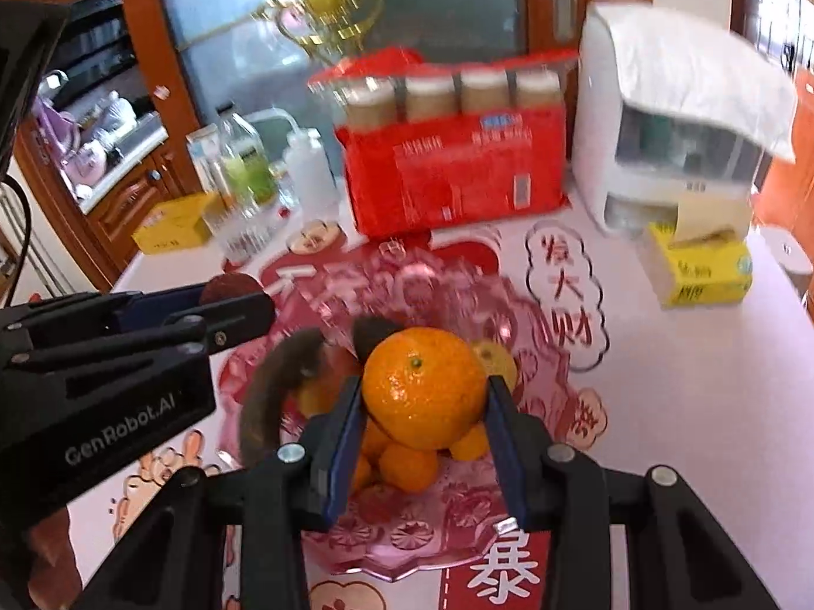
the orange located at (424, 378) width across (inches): 1.5
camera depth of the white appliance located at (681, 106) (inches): 9.8
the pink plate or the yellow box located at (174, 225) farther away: yellow box
